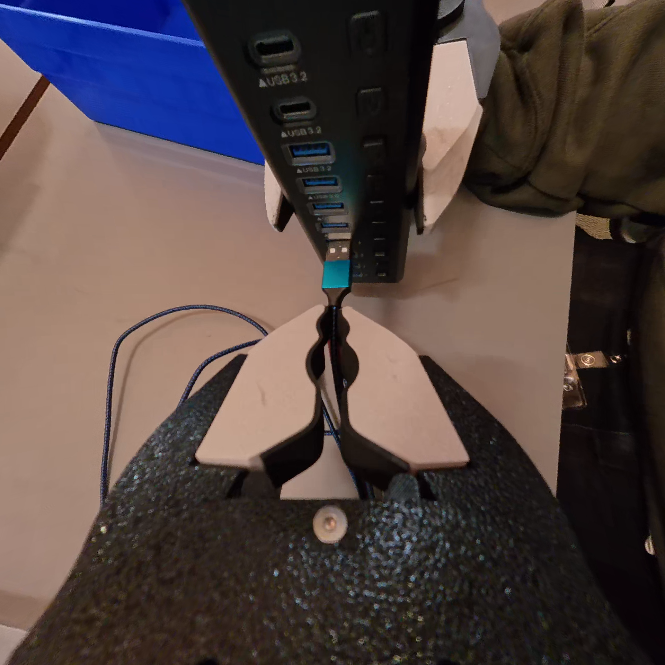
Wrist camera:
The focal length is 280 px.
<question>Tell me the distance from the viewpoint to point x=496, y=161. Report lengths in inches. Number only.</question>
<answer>8.2</answer>
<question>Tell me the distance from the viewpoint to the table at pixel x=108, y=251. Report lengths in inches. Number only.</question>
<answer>10.4</answer>
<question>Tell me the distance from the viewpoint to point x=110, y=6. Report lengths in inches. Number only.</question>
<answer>11.7</answer>
